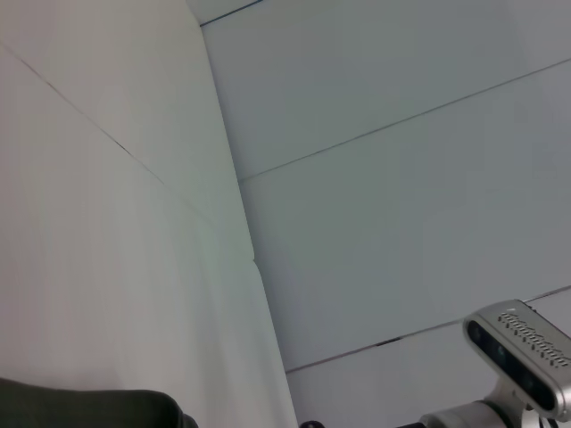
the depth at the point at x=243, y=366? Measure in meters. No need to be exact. about 0.72 meters
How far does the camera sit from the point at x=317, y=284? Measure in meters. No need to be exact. about 0.99 meters
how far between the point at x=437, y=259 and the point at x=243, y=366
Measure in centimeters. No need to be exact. about 41 centimeters
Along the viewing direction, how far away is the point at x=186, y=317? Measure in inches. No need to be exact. about 23 inches
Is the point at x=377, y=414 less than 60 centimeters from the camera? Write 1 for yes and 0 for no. 0
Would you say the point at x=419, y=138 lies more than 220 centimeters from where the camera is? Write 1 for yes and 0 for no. 0
